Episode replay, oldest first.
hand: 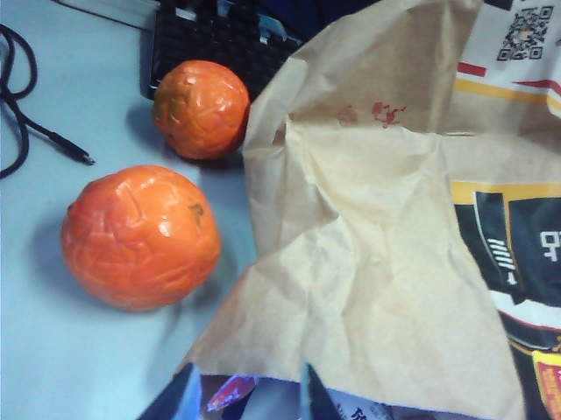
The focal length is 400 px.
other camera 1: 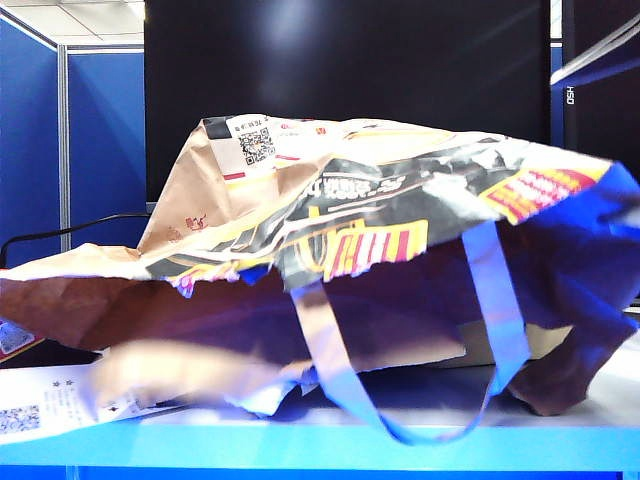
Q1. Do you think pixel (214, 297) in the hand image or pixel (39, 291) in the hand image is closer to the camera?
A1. pixel (39, 291) in the hand image

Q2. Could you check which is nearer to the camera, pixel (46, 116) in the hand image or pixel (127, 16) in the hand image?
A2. pixel (46, 116) in the hand image

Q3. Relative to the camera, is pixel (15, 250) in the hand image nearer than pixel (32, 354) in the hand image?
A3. no

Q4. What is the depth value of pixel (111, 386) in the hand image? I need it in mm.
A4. approx. 196 millimetres

